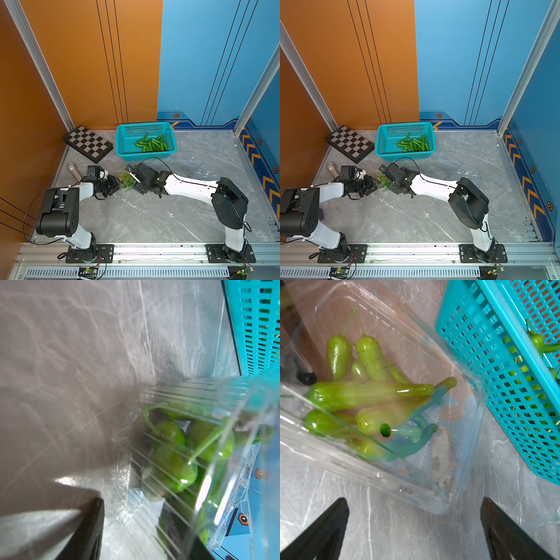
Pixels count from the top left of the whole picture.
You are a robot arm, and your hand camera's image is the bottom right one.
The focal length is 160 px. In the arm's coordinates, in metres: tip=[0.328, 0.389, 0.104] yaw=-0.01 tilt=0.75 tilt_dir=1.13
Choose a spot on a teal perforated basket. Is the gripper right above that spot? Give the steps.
Teal perforated basket: at (533, 406)
Spot straight below the gripper: (385, 481)
Gap right in the picture ~ 0.152 m
Gap up in the picture ~ 0.079 m
Picture right, in the arm's axes = (cos(yaw), sin(yaw)) = (cos(-0.01), sin(-0.01)) = (1.000, -0.010)
Picture up, in the arm's axes = (-sin(yaw), cos(yaw)) = (0.010, 1.000)
Move = gap right * picture right + gap up * picture up = 0.152 * (1.000, -0.010) + 0.079 * (0.010, 1.000) = (0.153, 0.077) m
New position = tip + move = (0.328, 0.389) + (0.153, 0.077) = (0.481, 0.466) m
Length of the move = sqrt(0.153**2 + 0.077**2) = 0.171 m
Lined up (within 0.02 m)? 0.171 >= 0.02, so no
